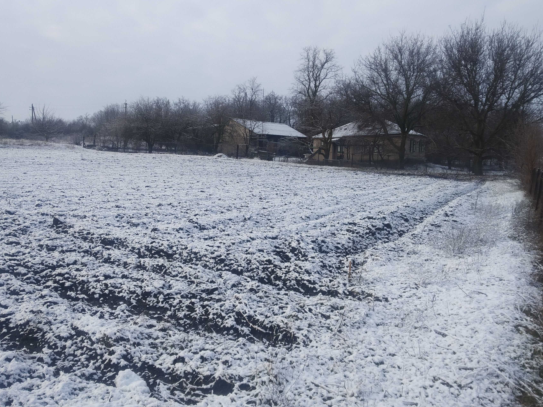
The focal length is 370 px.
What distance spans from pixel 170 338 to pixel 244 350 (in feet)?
2.80

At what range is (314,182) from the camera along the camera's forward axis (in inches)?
719

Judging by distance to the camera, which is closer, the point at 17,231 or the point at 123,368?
the point at 123,368

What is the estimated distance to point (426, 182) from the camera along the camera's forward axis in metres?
22.2

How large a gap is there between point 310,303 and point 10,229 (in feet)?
18.6

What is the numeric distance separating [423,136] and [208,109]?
28068 millimetres

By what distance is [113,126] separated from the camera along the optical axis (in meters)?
48.6

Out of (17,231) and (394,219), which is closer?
(17,231)

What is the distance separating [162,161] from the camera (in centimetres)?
2513

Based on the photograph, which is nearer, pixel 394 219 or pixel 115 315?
pixel 115 315

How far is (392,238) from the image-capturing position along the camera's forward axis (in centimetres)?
870

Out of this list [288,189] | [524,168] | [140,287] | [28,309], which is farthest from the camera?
[524,168]

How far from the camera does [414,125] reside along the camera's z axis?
35.1 metres

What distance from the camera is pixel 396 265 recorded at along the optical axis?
6880 mm

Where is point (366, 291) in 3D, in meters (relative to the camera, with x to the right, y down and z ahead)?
(1.44, 1.33, 5.65)

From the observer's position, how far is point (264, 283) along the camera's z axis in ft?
18.5

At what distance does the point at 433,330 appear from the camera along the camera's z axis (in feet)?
15.0

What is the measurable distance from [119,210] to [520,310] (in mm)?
7679

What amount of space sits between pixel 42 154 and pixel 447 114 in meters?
30.9

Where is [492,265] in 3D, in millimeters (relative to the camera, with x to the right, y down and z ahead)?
(3869, 1090, 6576)

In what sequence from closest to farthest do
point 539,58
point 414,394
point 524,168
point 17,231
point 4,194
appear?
1. point 414,394
2. point 17,231
3. point 4,194
4. point 524,168
5. point 539,58

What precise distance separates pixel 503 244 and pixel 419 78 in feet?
97.5

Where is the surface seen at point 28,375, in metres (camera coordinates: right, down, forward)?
(-2.24, 1.58, 3.35)
